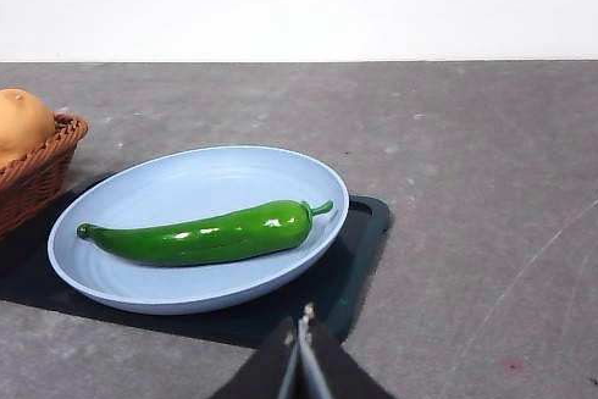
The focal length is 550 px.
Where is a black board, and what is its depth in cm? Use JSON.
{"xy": [358, 264], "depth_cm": 34.8}
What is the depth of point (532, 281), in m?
0.328
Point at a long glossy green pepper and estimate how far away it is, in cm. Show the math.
Position in the image: (205, 234)
Edge pixels: (103, 249), (312, 224)
Size in pixels = √((312 − 103)² + (249 − 224)²) = 210 px
Real size ≈ 13.7 cm
Distance = focal length × real size ÷ size in pixels = 550 × 13.7 ÷ 210 = 35.9 cm
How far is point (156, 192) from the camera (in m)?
0.434
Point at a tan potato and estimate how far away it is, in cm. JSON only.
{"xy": [7, 128], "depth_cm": 39.4}
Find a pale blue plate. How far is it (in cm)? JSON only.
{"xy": [180, 187], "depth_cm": 43.9}
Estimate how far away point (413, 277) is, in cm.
34.0
